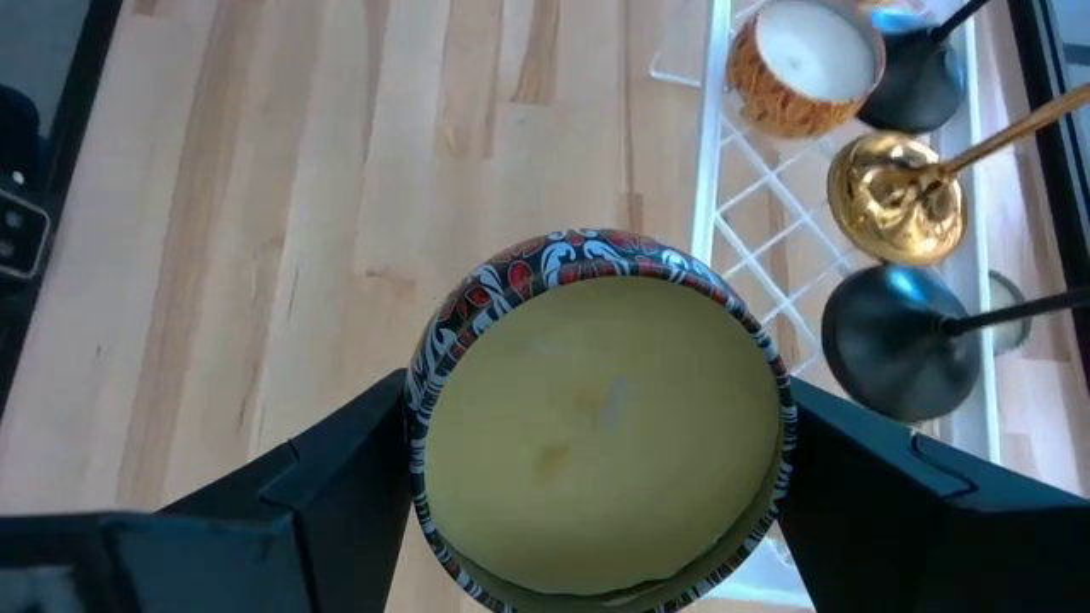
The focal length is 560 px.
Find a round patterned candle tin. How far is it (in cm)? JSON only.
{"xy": [600, 418], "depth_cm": 9.1}
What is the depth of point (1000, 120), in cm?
45.8
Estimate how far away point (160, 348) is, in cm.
34.5
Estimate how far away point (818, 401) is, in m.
0.089
